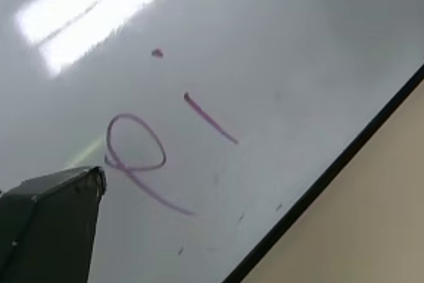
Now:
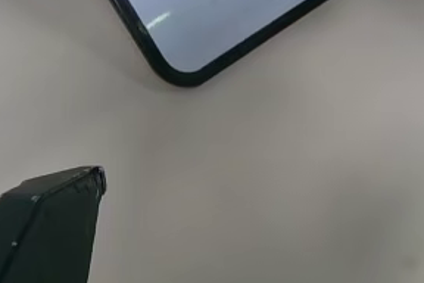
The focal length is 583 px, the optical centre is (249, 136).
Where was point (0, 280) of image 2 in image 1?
on the gripper
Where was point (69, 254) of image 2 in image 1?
on the gripper
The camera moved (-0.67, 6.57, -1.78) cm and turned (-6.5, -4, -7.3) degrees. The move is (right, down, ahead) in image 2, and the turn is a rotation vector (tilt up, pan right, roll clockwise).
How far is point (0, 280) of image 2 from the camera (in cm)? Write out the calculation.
Match in image 1: it moves with the camera, so can't triangulate
Depth ≈ 6.2 cm
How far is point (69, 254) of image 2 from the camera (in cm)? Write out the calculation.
Match in image 1: it moves with the camera, so can't triangulate
Depth ≈ 8.4 cm
